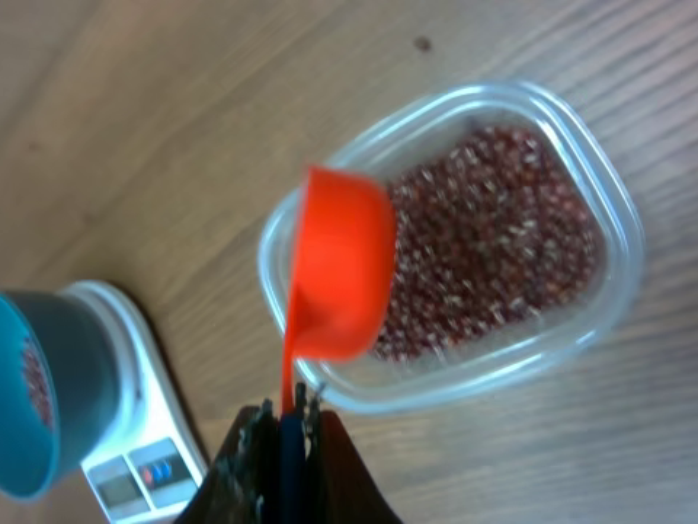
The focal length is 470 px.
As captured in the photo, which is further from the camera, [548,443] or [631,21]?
[548,443]

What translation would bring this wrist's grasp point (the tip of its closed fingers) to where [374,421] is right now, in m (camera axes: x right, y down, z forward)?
(0.025, 0.068, 0.213)

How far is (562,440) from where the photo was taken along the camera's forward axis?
258 millimetres

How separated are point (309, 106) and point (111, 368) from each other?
25.1 centimetres

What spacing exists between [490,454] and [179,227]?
0.274 meters

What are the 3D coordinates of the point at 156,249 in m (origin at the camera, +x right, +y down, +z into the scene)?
(-0.163, -0.010, 0.386)

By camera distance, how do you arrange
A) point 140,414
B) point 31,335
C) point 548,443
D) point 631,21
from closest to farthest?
point 631,21 < point 548,443 < point 31,335 < point 140,414

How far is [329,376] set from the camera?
0.239 meters

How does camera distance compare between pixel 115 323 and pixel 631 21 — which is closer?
pixel 631 21

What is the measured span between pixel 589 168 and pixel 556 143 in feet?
0.051

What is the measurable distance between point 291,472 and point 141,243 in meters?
0.367

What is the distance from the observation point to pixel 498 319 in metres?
0.235

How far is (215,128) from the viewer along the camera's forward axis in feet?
1.130

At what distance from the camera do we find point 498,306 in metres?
0.235

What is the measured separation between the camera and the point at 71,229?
0.441 meters

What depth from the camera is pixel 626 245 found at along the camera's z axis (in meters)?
0.173

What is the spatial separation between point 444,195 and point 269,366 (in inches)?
7.19

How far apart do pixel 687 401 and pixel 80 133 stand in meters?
0.486

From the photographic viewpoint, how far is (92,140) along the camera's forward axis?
1.356 feet

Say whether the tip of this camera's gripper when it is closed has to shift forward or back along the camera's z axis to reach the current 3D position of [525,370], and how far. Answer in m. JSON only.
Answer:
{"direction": "forward", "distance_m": 0.099}

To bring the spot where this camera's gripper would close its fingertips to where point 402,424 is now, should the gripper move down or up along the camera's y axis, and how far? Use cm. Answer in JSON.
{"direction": "down", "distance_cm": 6.7}

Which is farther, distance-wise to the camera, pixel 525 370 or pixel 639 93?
pixel 639 93

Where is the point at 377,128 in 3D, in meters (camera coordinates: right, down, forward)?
(0.012, -0.059, 0.210)

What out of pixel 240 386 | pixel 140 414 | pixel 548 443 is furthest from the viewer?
pixel 140 414

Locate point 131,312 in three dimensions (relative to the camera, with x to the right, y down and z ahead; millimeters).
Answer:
(-184, 43, 384)

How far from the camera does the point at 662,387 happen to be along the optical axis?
0.774 feet

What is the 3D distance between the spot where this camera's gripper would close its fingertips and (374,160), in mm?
150
